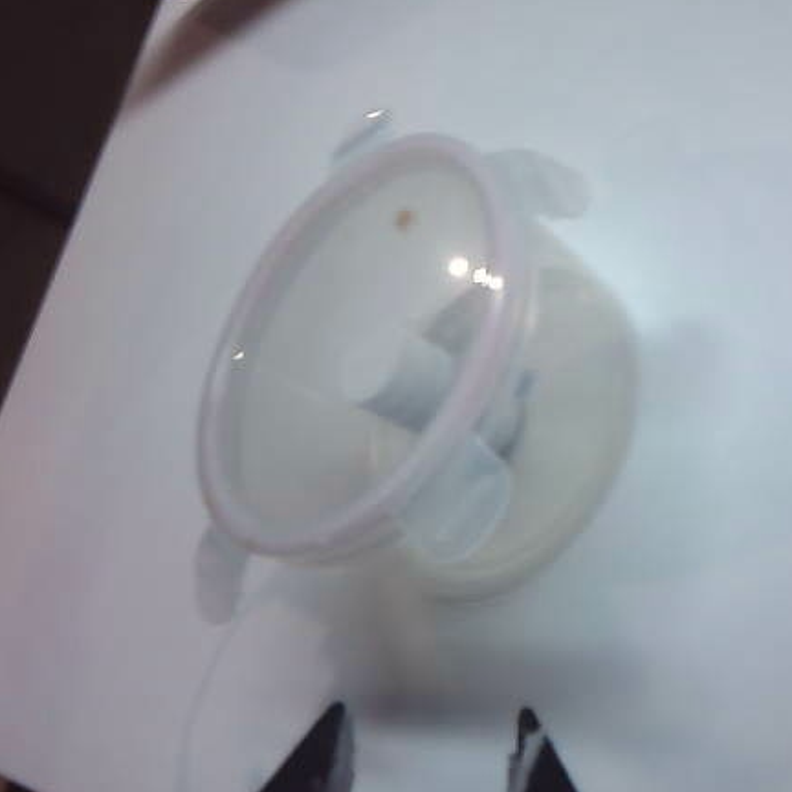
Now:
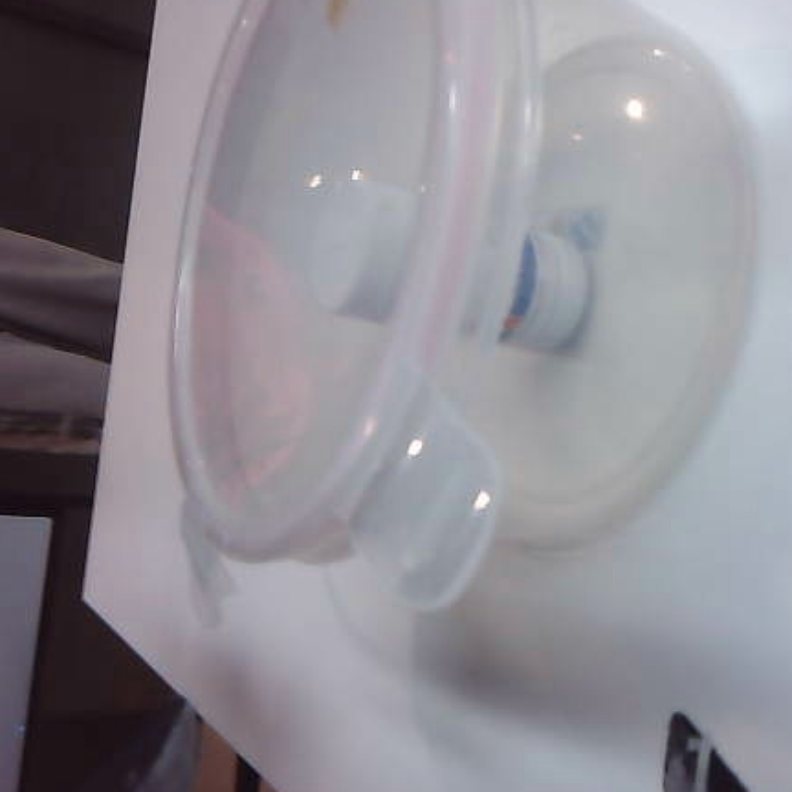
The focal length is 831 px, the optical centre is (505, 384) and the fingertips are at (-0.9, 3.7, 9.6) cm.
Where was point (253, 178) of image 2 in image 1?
[288, 313]
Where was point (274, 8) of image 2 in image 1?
[333, 207]
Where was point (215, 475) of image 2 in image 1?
[244, 504]
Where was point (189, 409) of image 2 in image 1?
[215, 451]
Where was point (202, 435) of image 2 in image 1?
[230, 473]
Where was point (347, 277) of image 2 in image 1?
[376, 381]
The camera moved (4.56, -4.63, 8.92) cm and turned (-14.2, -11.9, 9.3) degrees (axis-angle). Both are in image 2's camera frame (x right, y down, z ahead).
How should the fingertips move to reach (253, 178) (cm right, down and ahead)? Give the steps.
Match in image 1: (288, 313)
Lens distortion: small
Corrected for the turn = (288, 313) rotated by (14.2, 11.9, -9.3) degrees = (434, 126)
Disparity in x = 434 - 253 = 181 px
Pixels from centre = 434 - 505 = -71 px
Depth = (focal length * move right - pixels from centre * move ahead) / disparity = (831 * 4.56 - (-71) * 8.92) / 181 = (3789.36 - (-633.32)) / 181 = 4422.68 / 181 = 24.4 cm
Right of the camera = (x - centre x) * depth / focal length = (253 - 505) * 24.4 / 831 = -7.4 cm
Down from the camera = (y - centre y) * depth / focal length = (178 - 384) * 24.4 / 831 = -6.0 cm
From the fingertips = (right, down, depth) - fingertips = (-7.4, -6.0, 24.4) - (-0.9, 3.7, 9.6) = (-6.5, -9.7, 14.8) cm
Is that point where the fingertips would close? no
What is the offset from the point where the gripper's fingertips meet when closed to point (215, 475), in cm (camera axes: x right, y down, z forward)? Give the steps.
Match in image 1: (244, 504)
Lens distortion: small
Corrected for the turn = (244, 504) rotated by (14.2, 11.9, -9.3) degrees = (431, 321)
Disparity in x = 431 - 215 = 216 px
Pixels from centre = 431 - 505 = -74 px
Depth = (focal length * move right - pixels from centre * move ahead) / disparity = (831 * 4.56 - (-74) * 8.92) / 216 = (3789.36 - (-660.08)) / 216 = 4449.44 / 216 = 20.6 cm
Right of the camera = (x - centre x) * depth / focal length = (215 - 505) * 20.6 / 831 = -7.2 cm
Down from the camera = (y - centre y) * depth / focal length = (475 - 384) * 20.6 / 831 = 2.3 cm
From the fingertips = (right, down, depth) - fingertips = (-7.2, 2.3, 20.6) - (-0.9, 3.7, 9.6) = (-6.3, -1.4, 11.0) cm
Is that point where the fingertips would close? no
